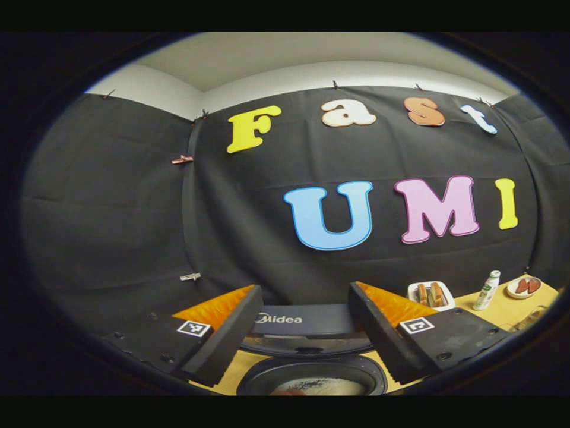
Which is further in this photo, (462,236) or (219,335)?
(462,236)

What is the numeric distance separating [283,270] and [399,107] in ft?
3.204

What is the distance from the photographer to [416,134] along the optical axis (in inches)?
22.95

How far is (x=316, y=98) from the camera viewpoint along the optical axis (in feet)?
2.329

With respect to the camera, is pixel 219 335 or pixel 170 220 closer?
pixel 219 335

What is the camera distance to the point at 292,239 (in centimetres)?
75.8

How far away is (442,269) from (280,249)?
0.707m

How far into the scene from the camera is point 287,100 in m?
0.746

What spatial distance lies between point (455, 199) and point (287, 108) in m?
0.851

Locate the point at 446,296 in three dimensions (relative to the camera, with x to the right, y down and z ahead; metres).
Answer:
(0.477, 0.279, 0.354)

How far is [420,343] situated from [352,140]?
773 millimetres

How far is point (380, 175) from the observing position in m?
0.648

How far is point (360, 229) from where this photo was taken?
2.217ft

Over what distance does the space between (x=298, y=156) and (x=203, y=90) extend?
1.005 m

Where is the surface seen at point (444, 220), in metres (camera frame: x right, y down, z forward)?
(0.617, 0.022, 0.543)

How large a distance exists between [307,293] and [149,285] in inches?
28.89

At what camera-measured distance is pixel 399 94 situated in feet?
1.928

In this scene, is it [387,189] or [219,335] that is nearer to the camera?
[219,335]

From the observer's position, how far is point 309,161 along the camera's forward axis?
0.724m

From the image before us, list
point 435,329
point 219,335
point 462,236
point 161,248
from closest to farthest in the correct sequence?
1. point 435,329
2. point 219,335
3. point 462,236
4. point 161,248

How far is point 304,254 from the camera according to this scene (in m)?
0.746

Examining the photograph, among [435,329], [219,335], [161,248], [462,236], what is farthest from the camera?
[161,248]

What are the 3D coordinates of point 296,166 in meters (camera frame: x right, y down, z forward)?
(0.044, -0.220, 0.742)
